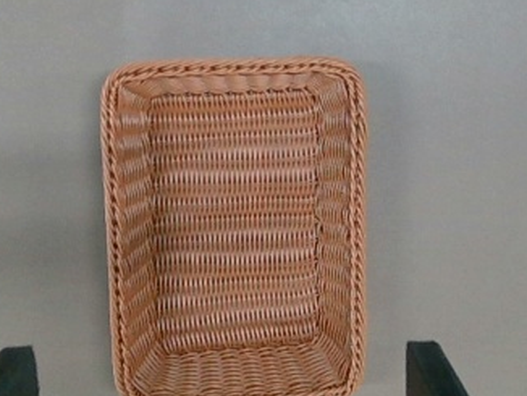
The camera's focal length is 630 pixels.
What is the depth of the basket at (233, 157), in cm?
59.8
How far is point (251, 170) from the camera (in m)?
0.640
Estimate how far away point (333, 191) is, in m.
0.621
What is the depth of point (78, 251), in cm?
64.1
